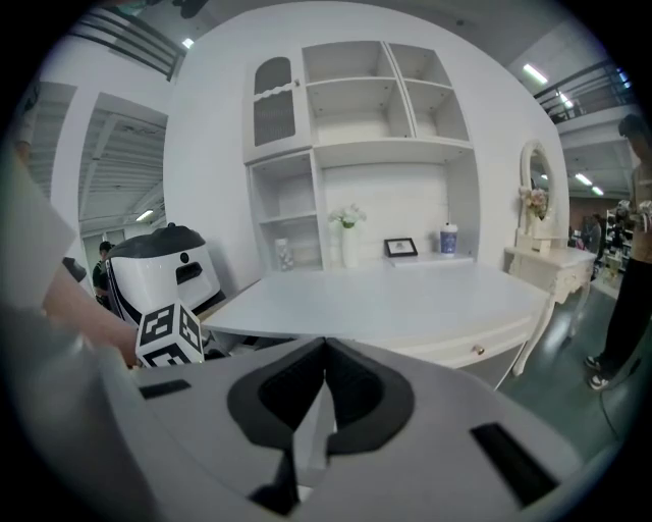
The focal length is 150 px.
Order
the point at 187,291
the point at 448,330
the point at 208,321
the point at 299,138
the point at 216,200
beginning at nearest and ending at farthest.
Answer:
the point at 448,330
the point at 208,321
the point at 299,138
the point at 187,291
the point at 216,200

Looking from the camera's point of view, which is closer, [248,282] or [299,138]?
[299,138]

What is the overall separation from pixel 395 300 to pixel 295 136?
2.178ft

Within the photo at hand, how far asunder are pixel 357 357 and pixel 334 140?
94.3 cm

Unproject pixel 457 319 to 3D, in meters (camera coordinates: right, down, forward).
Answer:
(0.268, 0.122, 0.254)

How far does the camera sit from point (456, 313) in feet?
0.896

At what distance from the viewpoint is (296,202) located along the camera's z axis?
0.807 meters

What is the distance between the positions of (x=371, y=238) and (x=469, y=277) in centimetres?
50.3

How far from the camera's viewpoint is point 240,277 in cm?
96.9

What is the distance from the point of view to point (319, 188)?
59.3 centimetres

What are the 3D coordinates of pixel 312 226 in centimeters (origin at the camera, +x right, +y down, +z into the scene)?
(-9.2, -18.7, 82.4)

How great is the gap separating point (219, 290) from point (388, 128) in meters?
1.337

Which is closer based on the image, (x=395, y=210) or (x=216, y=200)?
(x=395, y=210)

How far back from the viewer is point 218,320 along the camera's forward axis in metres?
0.338

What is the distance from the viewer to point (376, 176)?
736 millimetres

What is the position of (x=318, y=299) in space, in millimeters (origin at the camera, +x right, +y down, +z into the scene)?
(-30, 106, 421)

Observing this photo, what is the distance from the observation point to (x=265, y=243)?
65.8 cm

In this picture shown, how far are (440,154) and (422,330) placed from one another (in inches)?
31.18

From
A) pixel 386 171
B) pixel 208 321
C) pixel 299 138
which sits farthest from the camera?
pixel 386 171

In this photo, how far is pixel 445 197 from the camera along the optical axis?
0.715 m

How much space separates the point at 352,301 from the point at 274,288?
0.295 m

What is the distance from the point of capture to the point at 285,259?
67.0 cm
